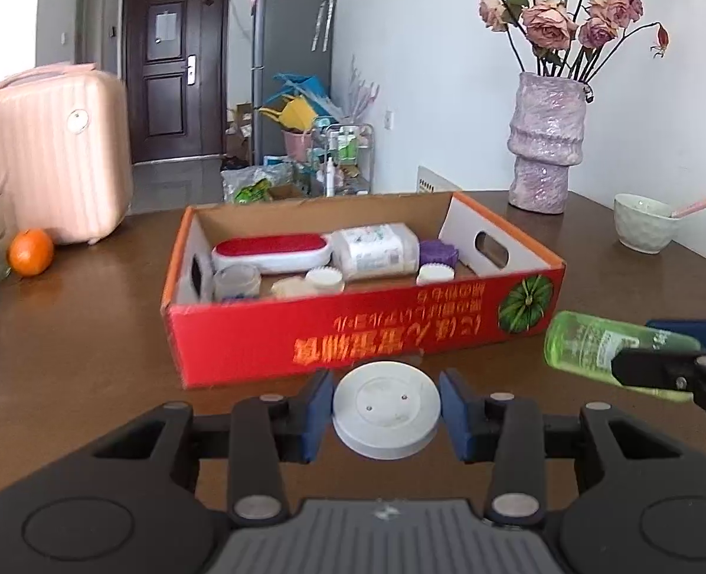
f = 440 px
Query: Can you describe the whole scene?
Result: A gripper reaches over a brown table where an open red cardboard box holds several containers and a white object with a red top. Around the box are a pink ribbed case, an orange fruit, a green bottle lying on its side, a bowl and a vase of pink flowers. Behind the table are a dark door, a white wall and a cart full of household items.
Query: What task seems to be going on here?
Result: Sorting small items with a box
Query: Now find how far the white jar at <374, 250> is from the white disc at <386, 417>. Measure in millimeters.
Result: 317 mm
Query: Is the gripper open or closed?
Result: The gripper is closed around a round white object.
